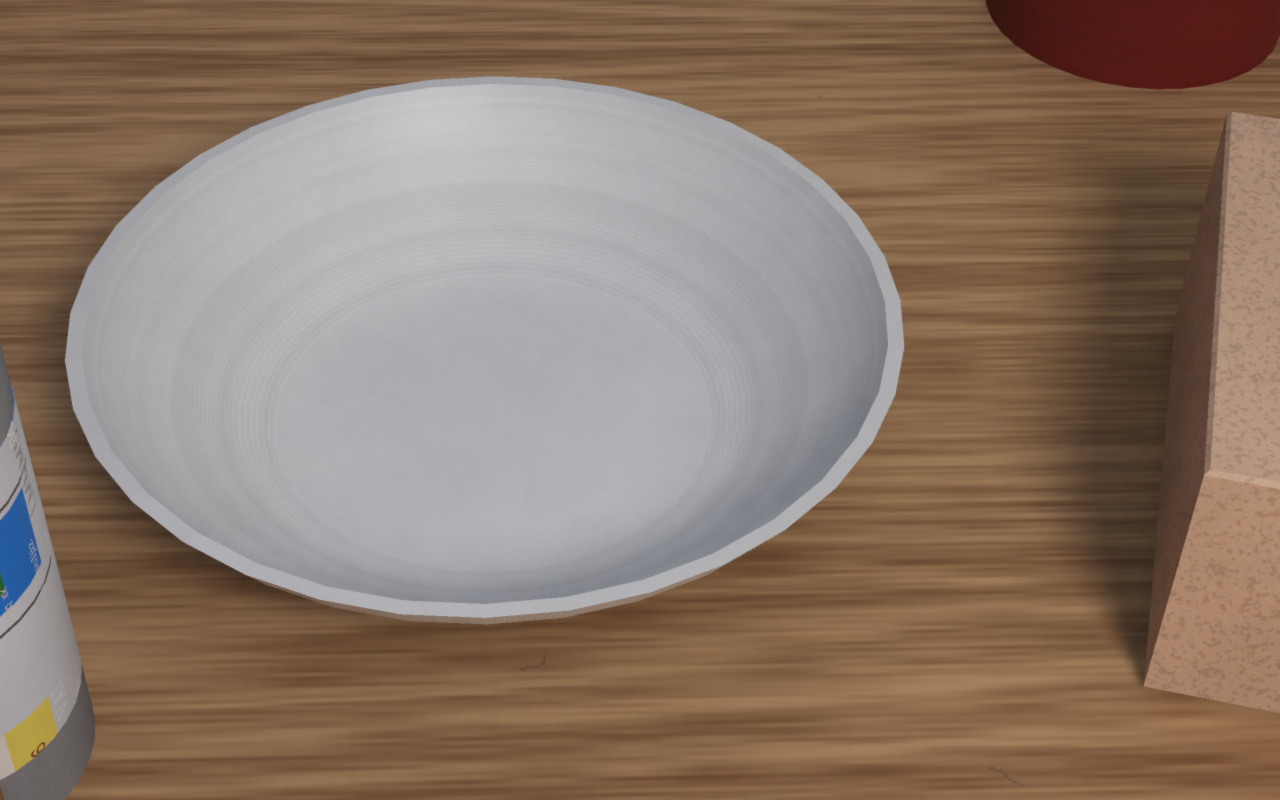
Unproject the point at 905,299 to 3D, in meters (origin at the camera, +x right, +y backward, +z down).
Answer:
(0.057, -0.442, -0.022)

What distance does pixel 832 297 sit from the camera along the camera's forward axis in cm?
40.7

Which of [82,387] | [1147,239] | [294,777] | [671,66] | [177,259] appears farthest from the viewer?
[671,66]

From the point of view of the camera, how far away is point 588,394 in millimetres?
411

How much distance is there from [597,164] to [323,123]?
0.06 metres

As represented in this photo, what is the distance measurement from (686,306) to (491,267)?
0.04m

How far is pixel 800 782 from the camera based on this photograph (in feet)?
1.13

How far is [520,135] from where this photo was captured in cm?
44.6

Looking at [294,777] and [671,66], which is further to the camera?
[671,66]

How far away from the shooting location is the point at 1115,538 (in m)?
0.39

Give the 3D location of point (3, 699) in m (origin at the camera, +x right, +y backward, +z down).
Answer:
(-0.098, -0.316, 0.046)

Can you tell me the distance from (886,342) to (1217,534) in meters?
0.08

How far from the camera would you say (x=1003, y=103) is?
0.50 m

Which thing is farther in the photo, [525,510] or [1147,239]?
[1147,239]

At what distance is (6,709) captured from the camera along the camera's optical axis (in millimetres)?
317

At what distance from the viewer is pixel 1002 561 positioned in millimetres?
385

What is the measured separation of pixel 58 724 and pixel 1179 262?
0.26 m

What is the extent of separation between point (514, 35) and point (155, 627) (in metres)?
0.21

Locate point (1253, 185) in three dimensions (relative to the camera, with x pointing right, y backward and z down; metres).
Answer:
(0.115, -0.384, -0.040)

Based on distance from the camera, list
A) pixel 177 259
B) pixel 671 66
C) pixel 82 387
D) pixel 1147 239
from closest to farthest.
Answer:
pixel 82 387 → pixel 177 259 → pixel 1147 239 → pixel 671 66

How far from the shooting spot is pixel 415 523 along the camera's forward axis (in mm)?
383

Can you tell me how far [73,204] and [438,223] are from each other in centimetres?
8.7

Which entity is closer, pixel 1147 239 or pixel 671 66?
pixel 1147 239
